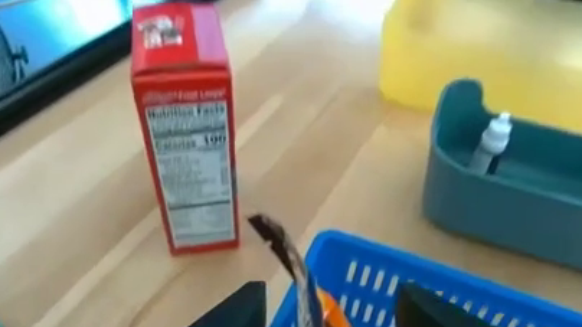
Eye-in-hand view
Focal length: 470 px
1. Would the left arm have the shorter reach to the white-capped dropper bottle near [494, 137], if arms stood at the photo's left and right edges? Return JSON.
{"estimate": "no"}
2. For 'the gripper does not have the white-capped dropper bottle near [494, 137] on its ___ side' to be accurate in the camera view, which word goes in the blank, right or left? Return JSON.
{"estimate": "left"}
